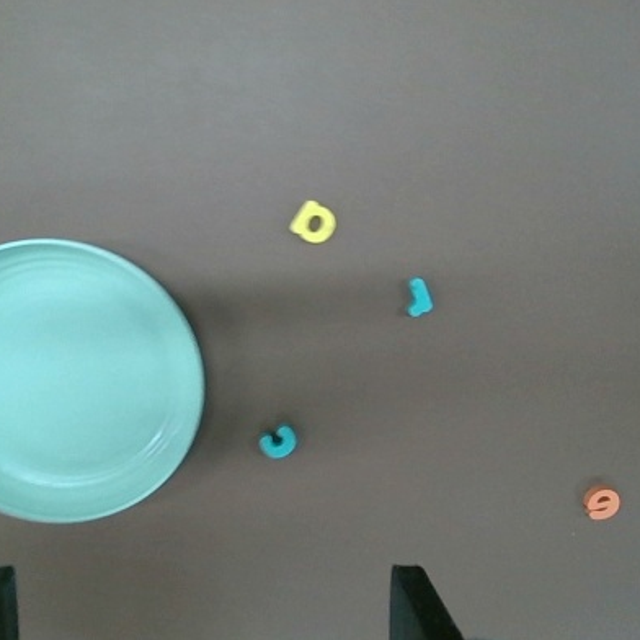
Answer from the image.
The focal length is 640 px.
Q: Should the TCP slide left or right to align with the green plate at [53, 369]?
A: left
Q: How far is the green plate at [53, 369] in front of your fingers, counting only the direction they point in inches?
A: 10.8 inches
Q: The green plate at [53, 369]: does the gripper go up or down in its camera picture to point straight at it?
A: up
